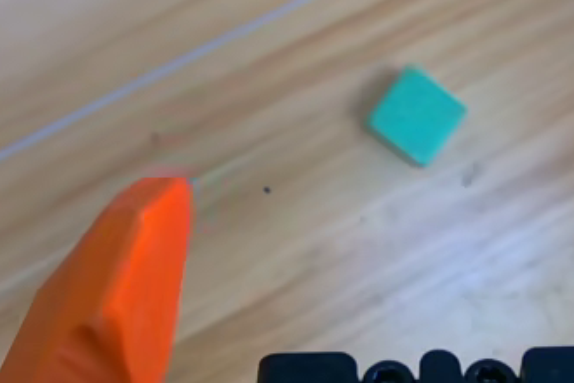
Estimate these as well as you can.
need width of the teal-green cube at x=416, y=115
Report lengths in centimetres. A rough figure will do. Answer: 4 centimetres
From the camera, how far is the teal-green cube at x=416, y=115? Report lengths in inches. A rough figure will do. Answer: 14 inches
